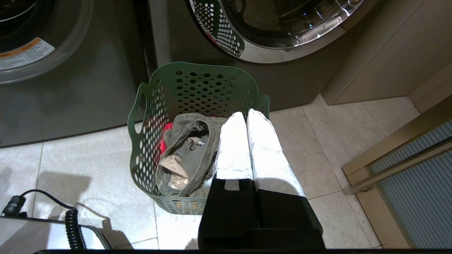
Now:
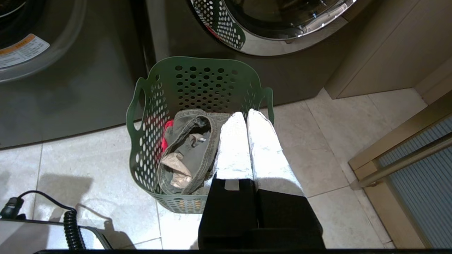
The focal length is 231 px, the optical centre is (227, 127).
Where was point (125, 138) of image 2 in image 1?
[124, 139]
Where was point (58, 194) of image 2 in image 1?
[57, 192]
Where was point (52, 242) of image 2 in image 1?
[53, 241]
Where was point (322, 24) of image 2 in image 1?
[318, 35]
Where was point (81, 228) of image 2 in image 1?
[82, 227]
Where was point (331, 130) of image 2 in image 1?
[326, 136]
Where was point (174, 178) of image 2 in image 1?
[172, 180]
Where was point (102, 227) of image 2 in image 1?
[100, 226]
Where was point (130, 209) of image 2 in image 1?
[128, 209]
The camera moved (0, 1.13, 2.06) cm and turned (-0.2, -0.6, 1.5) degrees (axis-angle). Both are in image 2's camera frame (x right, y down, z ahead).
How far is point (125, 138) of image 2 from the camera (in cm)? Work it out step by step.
Match in image 1: (124, 139)
Lens distortion: small
With the camera's turn undone = (124, 139) rotated by (0.2, 0.6, -1.5) degrees = (127, 141)
Shift in y = 141 - 138 = 3 px, too small to triangulate
Estimated depth: about 80.2 cm
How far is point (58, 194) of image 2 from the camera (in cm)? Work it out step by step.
Match in image 1: (57, 192)
Lens distortion: small
With the camera's turn undone = (57, 192) rotated by (0.2, 0.6, -1.5) degrees = (63, 195)
Shift in x = 63 - 58 = 5 px, too small to triangulate
Estimated depth: about 68.1 cm
